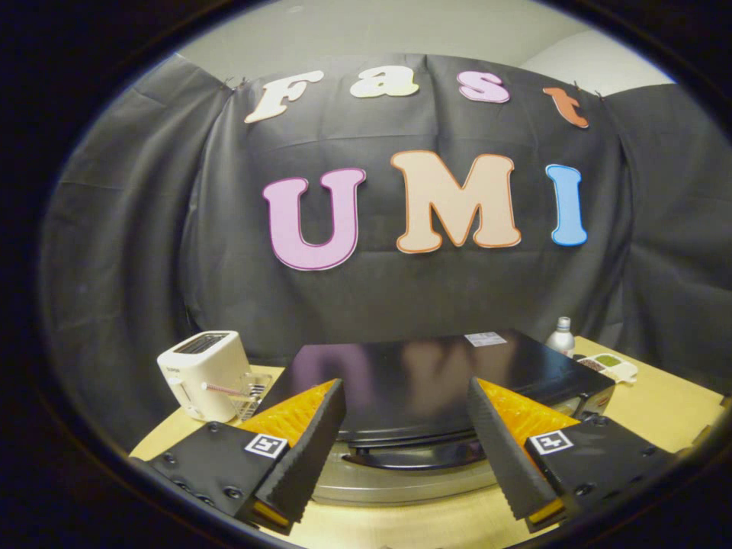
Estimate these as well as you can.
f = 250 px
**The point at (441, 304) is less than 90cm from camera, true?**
yes

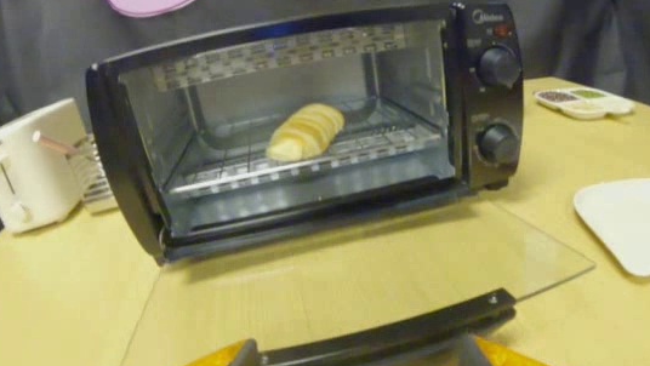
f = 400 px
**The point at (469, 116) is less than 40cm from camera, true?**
yes

